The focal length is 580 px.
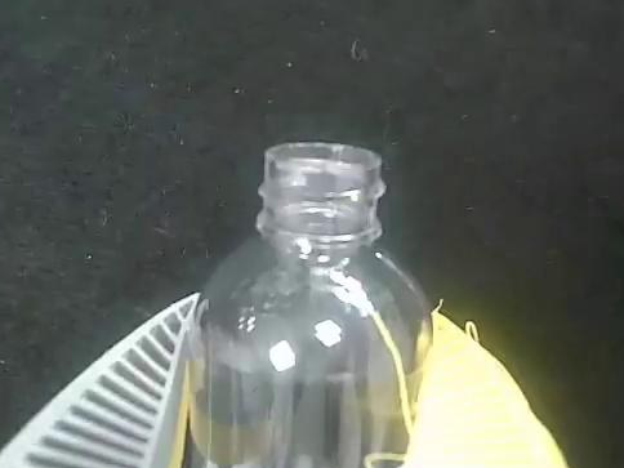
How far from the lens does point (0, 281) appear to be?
163 mm

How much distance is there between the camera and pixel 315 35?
0.503 feet

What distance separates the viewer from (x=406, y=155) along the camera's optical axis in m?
0.157

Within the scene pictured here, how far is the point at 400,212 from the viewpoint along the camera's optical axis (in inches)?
6.27

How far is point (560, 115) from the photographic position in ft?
0.510

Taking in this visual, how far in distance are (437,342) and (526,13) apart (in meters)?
0.090

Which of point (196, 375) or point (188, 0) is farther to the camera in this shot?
point (188, 0)

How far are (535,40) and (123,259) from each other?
0.406 ft

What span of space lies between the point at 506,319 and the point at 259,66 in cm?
9.5

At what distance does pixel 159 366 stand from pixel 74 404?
0.017m

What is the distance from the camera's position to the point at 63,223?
16.1cm

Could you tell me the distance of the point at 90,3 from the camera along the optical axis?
6.03 inches

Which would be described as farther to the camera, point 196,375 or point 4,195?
point 4,195

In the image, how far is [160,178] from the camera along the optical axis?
0.159 meters

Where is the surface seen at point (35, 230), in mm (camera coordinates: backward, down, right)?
(-161, -1, -77)

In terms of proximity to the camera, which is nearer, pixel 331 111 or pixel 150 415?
pixel 150 415

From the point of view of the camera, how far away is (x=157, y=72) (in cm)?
15.5

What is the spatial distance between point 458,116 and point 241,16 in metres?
0.063

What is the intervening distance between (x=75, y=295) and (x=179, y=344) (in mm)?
65

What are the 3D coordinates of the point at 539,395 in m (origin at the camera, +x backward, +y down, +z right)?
(-0.166, 0.044, 0.063)

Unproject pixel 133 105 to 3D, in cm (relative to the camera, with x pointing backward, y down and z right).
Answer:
(-15.6, -3.5, -4.8)
